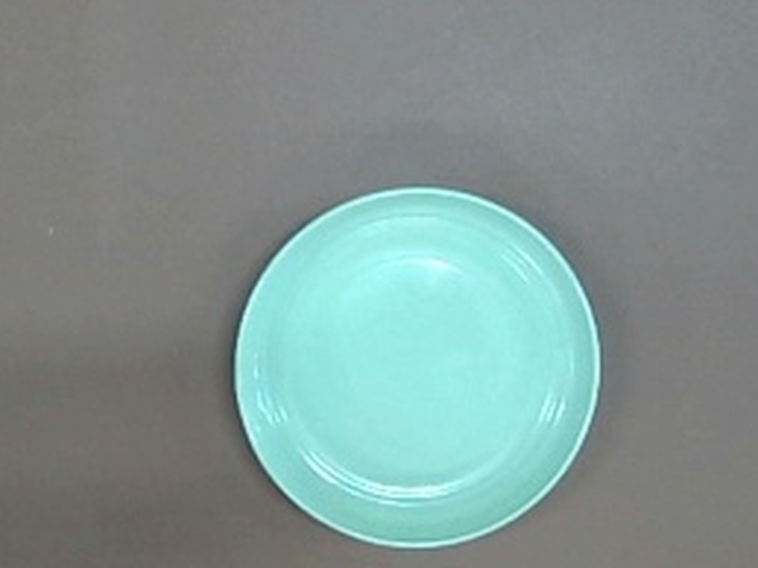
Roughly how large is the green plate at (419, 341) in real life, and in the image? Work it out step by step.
Real size ~ 19.8 cm
Edge pixels: (337, 528), (498, 206)
Size in the image = sqrt((498 - 337)**2 + (528 - 206)**2) = 360 px
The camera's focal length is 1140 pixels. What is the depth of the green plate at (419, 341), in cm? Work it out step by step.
Depth = focal length * real size / size in the image = 1140 * 19.8 / 360 = 62.7 cm
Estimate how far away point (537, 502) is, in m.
0.647
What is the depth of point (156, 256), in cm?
63.2
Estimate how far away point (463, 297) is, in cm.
63.1
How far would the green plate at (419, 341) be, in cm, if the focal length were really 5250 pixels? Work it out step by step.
Depth = focal length * real size / size in the image = 5250 * 19.8 / 360 = 288.8 cm
